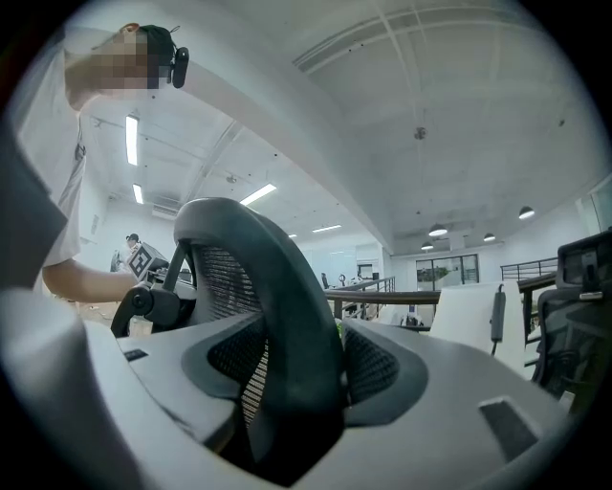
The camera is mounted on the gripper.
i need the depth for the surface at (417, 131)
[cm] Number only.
130.5

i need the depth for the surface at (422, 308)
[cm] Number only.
527.4

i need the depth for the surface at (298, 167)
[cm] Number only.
316.2

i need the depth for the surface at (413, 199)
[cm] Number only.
371.3

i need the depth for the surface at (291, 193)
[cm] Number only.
424.3

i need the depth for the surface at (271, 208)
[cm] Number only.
513.7

